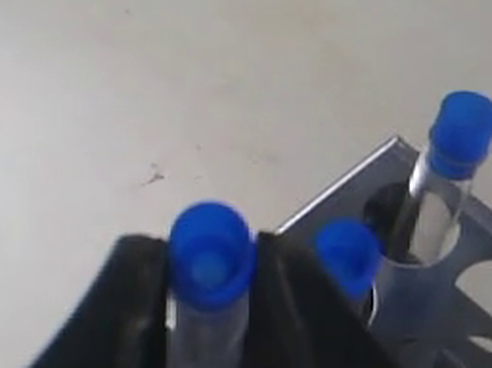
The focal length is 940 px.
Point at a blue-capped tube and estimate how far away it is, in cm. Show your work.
Pixel: (468, 123)
Opposite edges: (414, 167), (468, 191)
Span in the image = sqrt((468 - 414)^2 + (191 - 167)^2) = 59 px
Actual span ≈ 1.2 cm
Distance from the camera = focal length * actual span / span in the image = 940 * 1.2 / 59 = 19.1 cm
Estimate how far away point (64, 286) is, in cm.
30.1
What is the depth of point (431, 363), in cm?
18.1
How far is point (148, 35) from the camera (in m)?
0.377
